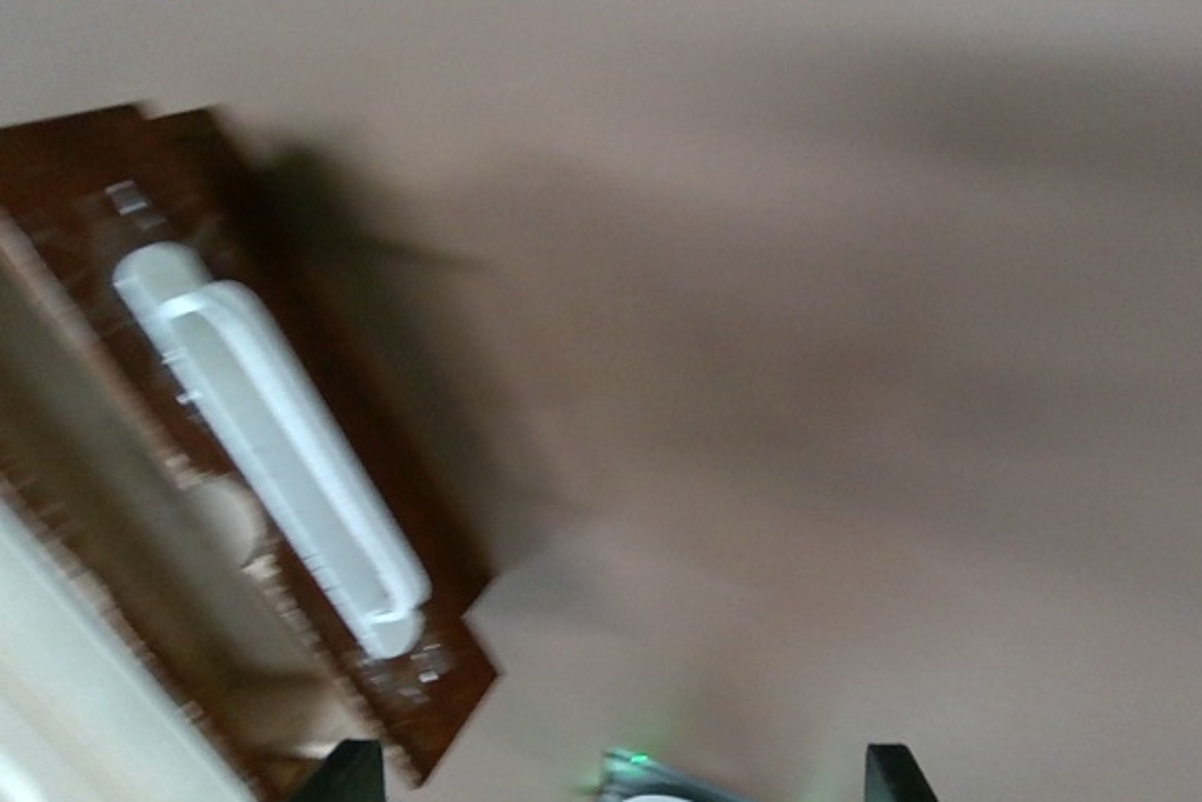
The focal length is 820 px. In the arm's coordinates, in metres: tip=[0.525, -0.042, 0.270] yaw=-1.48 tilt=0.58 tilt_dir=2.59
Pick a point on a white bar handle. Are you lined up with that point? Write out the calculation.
White bar handle: at (272, 453)
Going straight down, the gripper lands at: (862, 248)
Offset right in the image ≈ -0.219 m
Offset up in the image ≈ -0.066 m
Image right, in the arm's axes = (cos(yaw), sin(yaw)) = (cos(-1.48), sin(-1.48)) = (0.091, -0.996)
Image up, in the arm's axes = (-sin(yaw), cos(yaw)) = (0.996, 0.091)
Move = offset right · image right + offset up · image up = -0.219 · (0.091, -0.996) + (-0.066) · (0.996, 0.091) = (-0.086, 0.212) m
Goal = tip + move = (0.525, -0.042) + (-0.086, 0.212) = (0.439, 0.170) m
Length of the move = √((-0.086)² + 0.212²) = 0.229 m
Lined up (within 0.02 m)? 0.229 ≥ 0.02, so no
